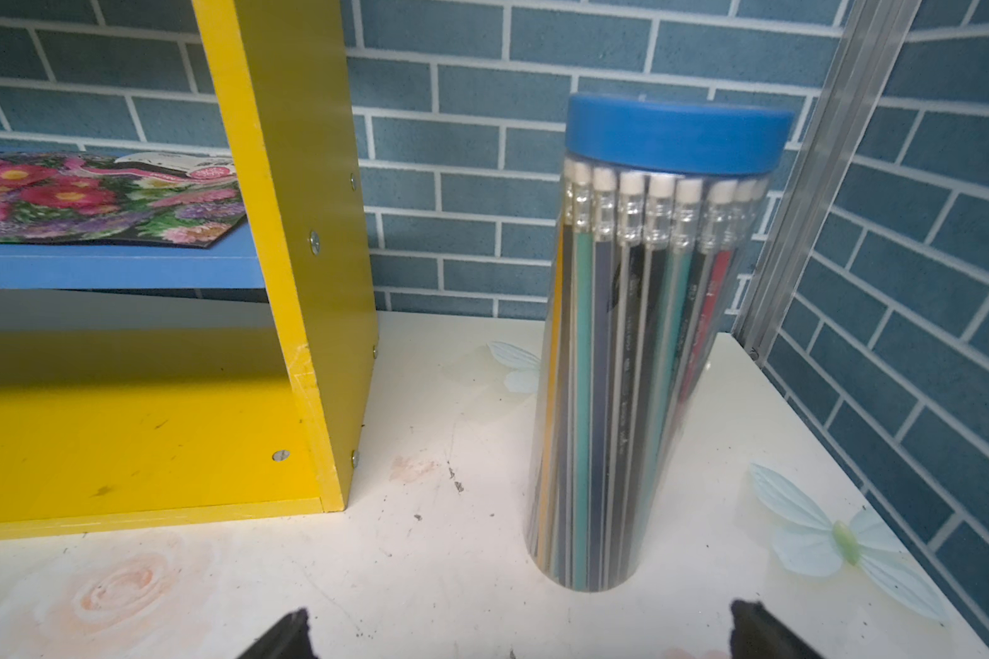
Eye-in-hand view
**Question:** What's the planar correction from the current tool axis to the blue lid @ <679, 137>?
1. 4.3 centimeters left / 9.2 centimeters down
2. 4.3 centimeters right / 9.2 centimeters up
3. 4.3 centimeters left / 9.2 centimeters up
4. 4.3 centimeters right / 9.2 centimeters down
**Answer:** 2

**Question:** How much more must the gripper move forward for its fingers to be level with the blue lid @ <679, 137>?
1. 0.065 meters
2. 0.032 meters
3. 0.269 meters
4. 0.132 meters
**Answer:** 1

